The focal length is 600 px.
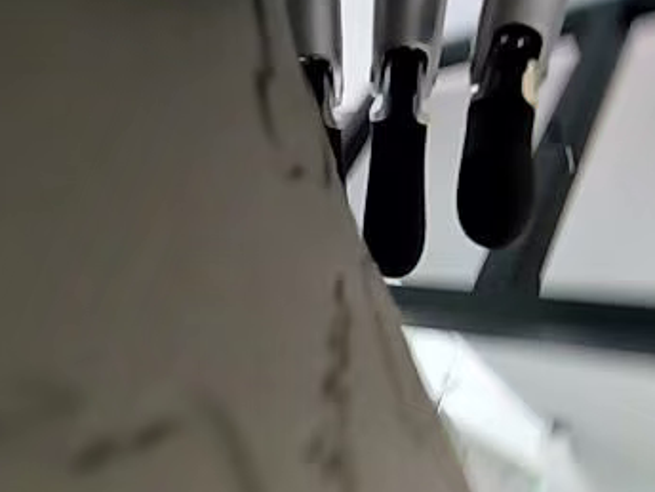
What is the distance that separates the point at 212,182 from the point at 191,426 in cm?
2.9

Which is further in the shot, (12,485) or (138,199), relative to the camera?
(12,485)

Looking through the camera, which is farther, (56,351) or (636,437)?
(636,437)

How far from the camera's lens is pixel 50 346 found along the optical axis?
0.062 meters

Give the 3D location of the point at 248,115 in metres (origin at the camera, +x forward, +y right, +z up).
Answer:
(0.067, -0.009, 0.015)

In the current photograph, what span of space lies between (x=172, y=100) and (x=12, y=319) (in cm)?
2.6

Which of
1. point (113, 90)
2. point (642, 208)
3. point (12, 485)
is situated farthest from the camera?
point (642, 208)

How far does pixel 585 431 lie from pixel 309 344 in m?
0.353

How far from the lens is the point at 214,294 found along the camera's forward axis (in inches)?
2.39

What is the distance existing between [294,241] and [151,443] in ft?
0.092

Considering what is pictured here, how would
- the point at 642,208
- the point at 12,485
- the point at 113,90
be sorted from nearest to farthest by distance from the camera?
the point at 113,90, the point at 12,485, the point at 642,208

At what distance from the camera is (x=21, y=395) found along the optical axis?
60mm

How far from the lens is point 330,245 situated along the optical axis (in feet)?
0.244

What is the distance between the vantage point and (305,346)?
0.221 ft

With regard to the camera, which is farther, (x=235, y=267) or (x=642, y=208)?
(x=642, y=208)

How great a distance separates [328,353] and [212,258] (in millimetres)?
18

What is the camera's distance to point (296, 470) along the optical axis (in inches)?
2.43

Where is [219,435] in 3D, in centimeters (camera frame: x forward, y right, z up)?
(7.4, -1.3, -2.3)

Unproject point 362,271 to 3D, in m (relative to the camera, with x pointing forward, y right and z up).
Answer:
(0.081, 0.005, -0.003)

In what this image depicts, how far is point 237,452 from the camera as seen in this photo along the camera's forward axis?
72 mm

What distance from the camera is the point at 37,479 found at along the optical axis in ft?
0.198

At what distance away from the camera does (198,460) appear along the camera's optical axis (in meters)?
0.072
